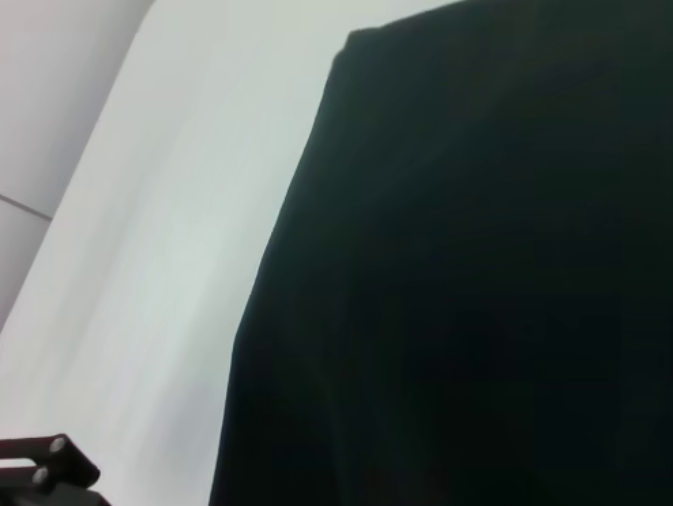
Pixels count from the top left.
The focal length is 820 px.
Depth reading at the surface at (664, 48) in millimeters? Tell me briefly. 283mm.
Checking: how far is the surface at (112, 467) from my camera right now in millimeters? Answer in a sentence. Its depth is about 466mm.
I'm trying to figure out if the surface at (256, 180) or the surface at (491, 453) is closer to the camera. Which? Tell me briefly. the surface at (491, 453)
From this vantage point, how far off is the surface at (30, 393) in millimeters? Tell me briefly. Estimated at 604mm.
distance from the surface at (491, 453) to the surface at (664, 48) in millimeters? Tell me briefly. Close to 150mm.
Estimate the camera's range to the surface at (561, 319). Report lengths in millimeters. Tell me briefly. 268mm from the camera.
Tell me how far it is between the surface at (30, 393) and the surface at (112, 467). Report lengths in millimeters. Answer in a sentence. It's about 168mm.
Please give distance of the surface at (225, 258) from the surface at (561, 319). Report lengths in millimeters. Tell me briefly. Looks like 242mm.
